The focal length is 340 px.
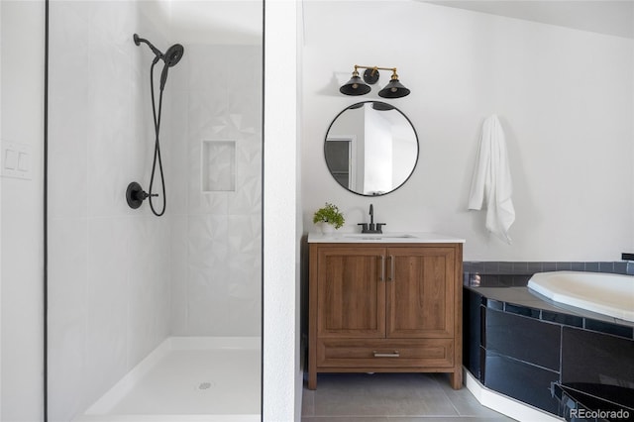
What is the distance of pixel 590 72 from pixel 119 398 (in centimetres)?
374

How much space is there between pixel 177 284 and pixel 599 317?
2081mm

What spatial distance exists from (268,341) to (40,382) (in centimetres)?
83

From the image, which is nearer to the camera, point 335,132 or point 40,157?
point 40,157

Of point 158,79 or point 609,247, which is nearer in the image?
point 158,79

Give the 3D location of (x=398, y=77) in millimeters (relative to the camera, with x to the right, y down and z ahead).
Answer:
(626, -1020, 2637)

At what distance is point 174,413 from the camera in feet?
4.64

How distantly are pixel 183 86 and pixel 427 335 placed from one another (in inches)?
79.2

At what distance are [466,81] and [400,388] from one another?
88.0 inches

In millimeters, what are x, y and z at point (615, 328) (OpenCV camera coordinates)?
(1284, 504, 1480)

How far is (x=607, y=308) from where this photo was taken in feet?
5.15

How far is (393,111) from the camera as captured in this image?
104 inches

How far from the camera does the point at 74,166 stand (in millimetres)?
1400

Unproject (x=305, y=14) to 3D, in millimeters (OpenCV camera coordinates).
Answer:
(-85, -1474, 2582)

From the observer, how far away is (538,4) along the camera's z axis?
8.11 ft

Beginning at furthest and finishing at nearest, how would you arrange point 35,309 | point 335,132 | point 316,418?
point 335,132 > point 316,418 > point 35,309

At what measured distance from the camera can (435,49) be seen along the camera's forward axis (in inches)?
104

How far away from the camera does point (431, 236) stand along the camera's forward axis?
2373 mm

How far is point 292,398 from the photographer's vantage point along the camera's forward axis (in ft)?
3.91

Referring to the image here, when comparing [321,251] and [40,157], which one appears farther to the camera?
[321,251]

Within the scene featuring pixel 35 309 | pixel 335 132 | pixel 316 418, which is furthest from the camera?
pixel 335 132

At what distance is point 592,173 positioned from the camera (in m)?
2.65

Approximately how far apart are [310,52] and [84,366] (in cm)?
238
